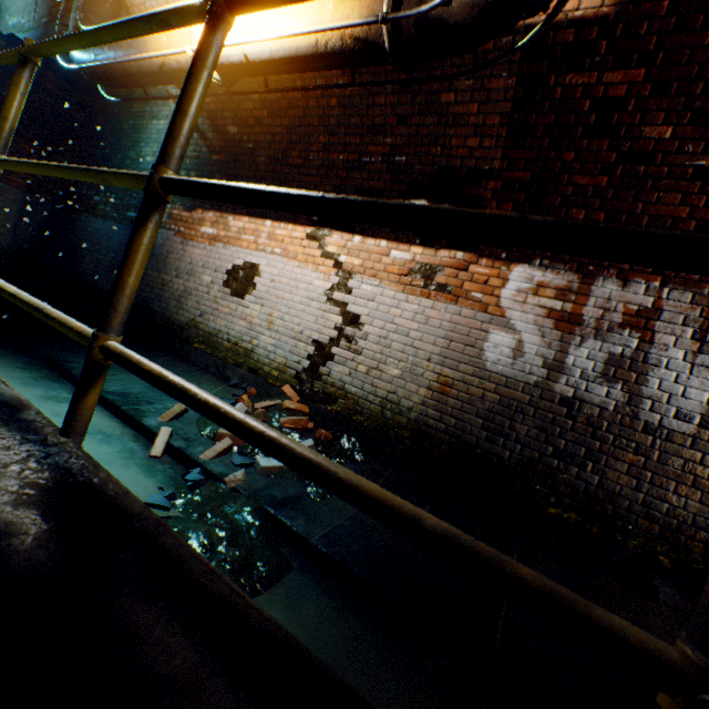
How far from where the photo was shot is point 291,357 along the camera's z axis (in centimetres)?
461

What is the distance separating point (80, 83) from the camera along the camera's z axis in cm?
796

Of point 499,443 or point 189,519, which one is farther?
point 499,443

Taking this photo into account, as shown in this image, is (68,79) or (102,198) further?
(68,79)

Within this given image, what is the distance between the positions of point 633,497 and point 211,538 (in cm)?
323

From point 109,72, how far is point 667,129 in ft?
18.9

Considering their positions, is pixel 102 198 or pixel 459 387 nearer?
pixel 459 387

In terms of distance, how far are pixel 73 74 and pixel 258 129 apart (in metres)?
6.54

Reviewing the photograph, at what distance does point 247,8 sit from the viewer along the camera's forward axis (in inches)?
35.4

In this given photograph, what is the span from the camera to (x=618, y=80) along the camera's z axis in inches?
110

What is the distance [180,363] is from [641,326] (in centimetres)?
543

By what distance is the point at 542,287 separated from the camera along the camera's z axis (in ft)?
11.1

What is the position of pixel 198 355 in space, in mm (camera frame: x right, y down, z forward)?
(-2295, 8, 5227)

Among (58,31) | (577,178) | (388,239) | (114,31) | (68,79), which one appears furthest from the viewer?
(68,79)

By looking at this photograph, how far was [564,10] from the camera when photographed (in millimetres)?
2734

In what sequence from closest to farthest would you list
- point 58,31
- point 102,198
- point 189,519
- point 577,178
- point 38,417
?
point 38,417 < point 189,519 < point 577,178 < point 58,31 < point 102,198

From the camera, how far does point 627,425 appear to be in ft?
9.73

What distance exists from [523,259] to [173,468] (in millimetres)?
3757

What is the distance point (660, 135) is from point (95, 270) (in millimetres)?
8673

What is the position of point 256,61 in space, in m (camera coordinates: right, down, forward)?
(-0.86, -2.58, 3.12)

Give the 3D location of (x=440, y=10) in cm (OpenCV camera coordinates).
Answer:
(53, -213, 219)

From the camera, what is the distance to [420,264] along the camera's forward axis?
393 cm

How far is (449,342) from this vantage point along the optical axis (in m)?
3.72
